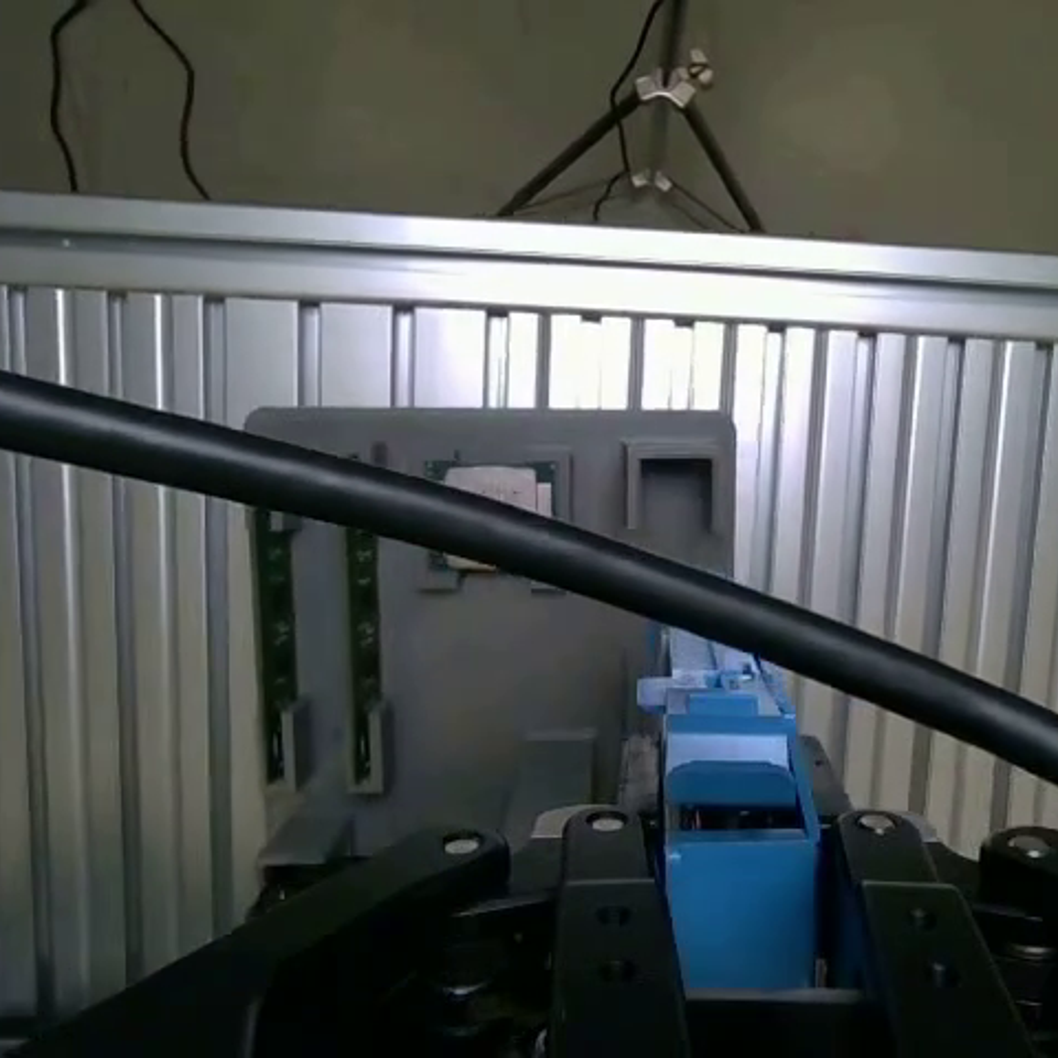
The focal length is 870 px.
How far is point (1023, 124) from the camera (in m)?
1.254
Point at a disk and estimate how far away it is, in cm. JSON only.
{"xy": [732, 847], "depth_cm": 10.8}
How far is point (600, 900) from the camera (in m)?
0.088
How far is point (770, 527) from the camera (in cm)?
38.6
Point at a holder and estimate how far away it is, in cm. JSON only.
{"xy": [477, 662], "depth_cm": 37.8}
